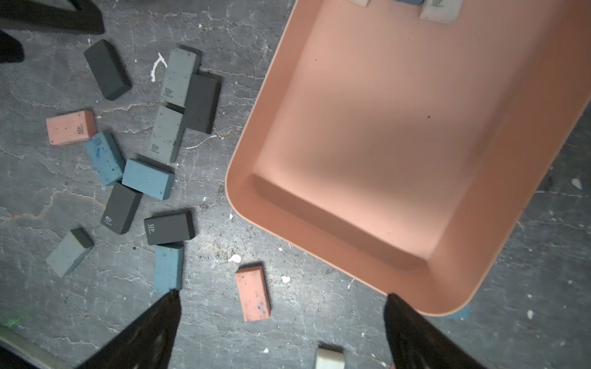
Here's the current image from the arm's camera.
Would the dark grey eraser near (101, 55) sit on the right once the photo is rotated through 180 degrees?
1: yes
2: no
Answer: 1
Sorting by position in the frame with the lowest in the image listed first, which of the pink eraser near (70, 128) or the dark grey eraser near (101, 55) comes first?
1: the pink eraser
2: the dark grey eraser
Answer: 1
